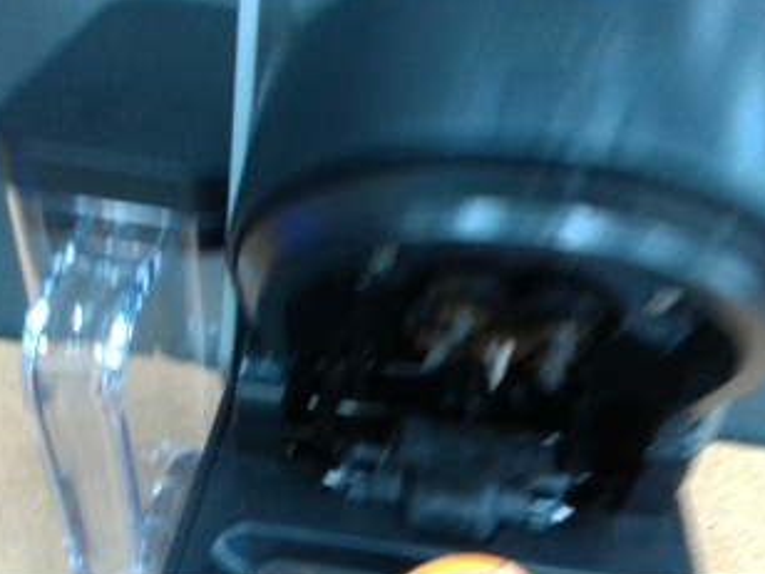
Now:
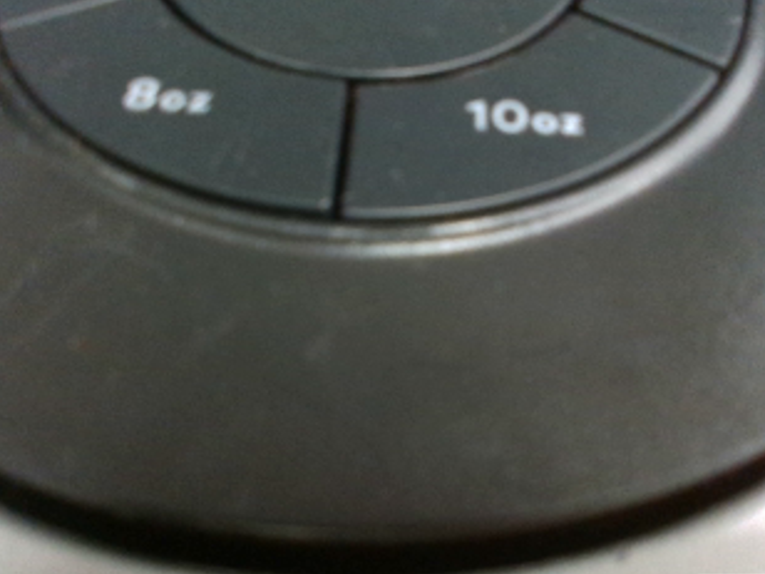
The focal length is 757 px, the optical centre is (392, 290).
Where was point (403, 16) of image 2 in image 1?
out of view
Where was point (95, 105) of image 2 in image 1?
out of view
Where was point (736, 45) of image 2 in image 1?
out of view
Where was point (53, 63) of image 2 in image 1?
out of view
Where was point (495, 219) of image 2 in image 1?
out of view
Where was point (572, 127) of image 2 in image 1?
out of view
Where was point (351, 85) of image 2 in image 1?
out of view
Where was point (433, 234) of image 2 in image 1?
out of view
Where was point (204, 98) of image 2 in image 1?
out of view
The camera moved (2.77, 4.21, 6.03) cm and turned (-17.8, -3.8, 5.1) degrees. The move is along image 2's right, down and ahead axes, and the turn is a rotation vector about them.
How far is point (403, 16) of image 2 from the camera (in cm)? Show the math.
In image 1: out of view, so can't triangulate
Estimated depth ≈ 6.2 cm
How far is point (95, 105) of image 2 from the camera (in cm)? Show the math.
In image 1: out of view, so can't triangulate
Estimated depth ≈ 5.6 cm
